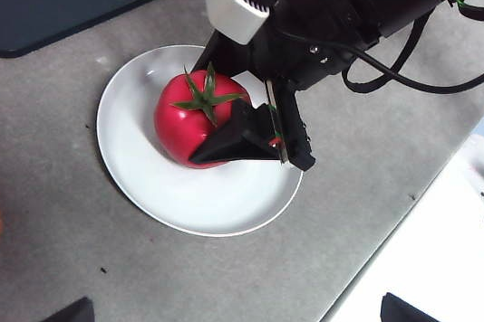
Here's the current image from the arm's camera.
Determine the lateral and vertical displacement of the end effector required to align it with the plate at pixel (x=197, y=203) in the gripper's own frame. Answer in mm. 37 millimetres left and 48 millimetres down
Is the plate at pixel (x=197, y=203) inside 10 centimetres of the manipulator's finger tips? No
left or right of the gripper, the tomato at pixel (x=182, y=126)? Left
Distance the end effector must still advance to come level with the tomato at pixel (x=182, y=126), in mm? 204 millimetres
